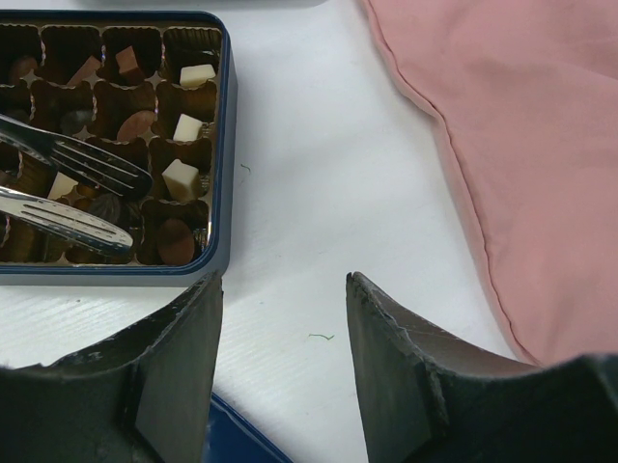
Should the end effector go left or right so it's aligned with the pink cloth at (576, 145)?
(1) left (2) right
2
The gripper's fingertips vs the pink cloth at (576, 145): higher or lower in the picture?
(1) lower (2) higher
1
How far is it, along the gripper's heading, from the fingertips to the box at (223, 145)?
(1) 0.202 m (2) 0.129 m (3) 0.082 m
2
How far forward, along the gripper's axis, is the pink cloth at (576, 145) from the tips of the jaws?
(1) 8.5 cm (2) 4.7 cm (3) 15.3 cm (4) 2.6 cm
3
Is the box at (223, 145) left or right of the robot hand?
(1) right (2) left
2
